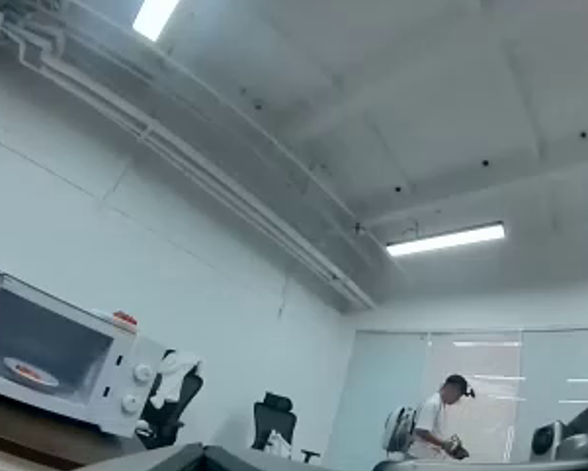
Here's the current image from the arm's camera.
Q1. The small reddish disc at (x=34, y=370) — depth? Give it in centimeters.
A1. 45 cm

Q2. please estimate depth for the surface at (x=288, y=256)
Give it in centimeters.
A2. 394 cm

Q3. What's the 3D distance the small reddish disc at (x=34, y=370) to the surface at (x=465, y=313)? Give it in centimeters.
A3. 429 cm

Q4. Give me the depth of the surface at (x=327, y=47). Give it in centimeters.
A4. 262 cm

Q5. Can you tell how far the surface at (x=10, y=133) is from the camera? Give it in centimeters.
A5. 182 cm

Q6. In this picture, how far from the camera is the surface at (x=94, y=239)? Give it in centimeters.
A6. 222 cm

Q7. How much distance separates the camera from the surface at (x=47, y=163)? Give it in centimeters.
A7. 203 cm

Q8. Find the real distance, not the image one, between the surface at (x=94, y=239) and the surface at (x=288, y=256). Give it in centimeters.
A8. 241 cm

